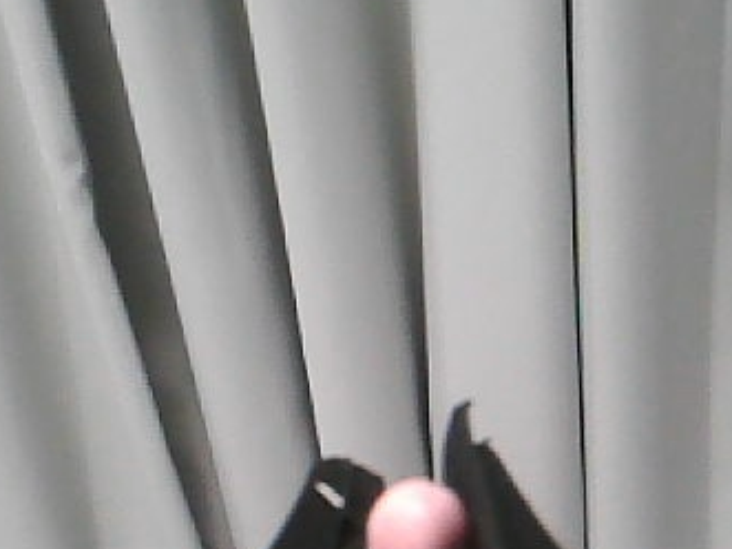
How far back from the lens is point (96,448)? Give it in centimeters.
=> Point (96,448) sits about 62.4 centimeters away.
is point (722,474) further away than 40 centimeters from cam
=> Yes
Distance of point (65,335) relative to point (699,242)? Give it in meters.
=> I get 0.340 meters.
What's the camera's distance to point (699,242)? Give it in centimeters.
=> Around 50.7 centimeters.
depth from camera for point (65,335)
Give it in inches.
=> I'd estimate 23.9 inches.
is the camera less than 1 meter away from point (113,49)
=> Yes
